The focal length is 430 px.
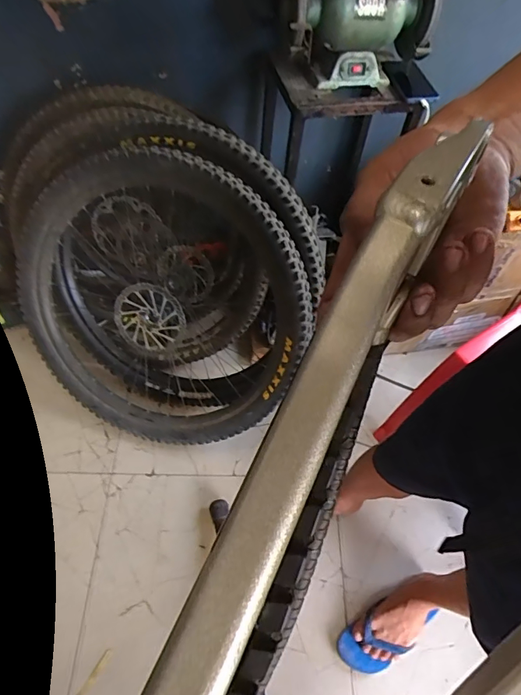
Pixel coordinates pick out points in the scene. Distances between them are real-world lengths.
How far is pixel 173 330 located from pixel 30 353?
54.2cm

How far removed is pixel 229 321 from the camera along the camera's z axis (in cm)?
119.2

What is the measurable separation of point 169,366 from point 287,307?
456mm

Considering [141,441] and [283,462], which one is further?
[141,441]

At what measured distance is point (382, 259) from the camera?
139 mm

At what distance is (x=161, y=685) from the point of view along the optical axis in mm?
94

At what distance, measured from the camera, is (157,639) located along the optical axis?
94.0cm

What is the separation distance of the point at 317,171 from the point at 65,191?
0.71 m

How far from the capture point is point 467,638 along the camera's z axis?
0.97 meters

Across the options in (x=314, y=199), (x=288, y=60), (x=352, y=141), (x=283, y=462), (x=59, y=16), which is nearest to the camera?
(x=283, y=462)

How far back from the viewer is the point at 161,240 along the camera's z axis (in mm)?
1146

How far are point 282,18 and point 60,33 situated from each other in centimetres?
50.1

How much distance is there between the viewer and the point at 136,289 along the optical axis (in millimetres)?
977

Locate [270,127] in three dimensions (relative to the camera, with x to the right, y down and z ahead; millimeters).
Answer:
(25, -543, 1073)

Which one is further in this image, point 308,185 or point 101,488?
point 308,185

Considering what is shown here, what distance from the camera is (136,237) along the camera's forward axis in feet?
3.76

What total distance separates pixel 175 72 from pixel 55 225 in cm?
48.4

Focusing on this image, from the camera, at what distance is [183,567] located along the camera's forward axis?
39.56 inches

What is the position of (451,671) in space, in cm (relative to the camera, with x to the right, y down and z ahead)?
(41.1, 69.6, 93.2)

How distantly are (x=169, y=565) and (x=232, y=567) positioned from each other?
1028mm

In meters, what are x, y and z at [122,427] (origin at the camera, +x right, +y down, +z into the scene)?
(-0.376, 0.217, 1.178)

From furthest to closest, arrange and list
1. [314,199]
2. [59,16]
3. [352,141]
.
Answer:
[314,199], [352,141], [59,16]
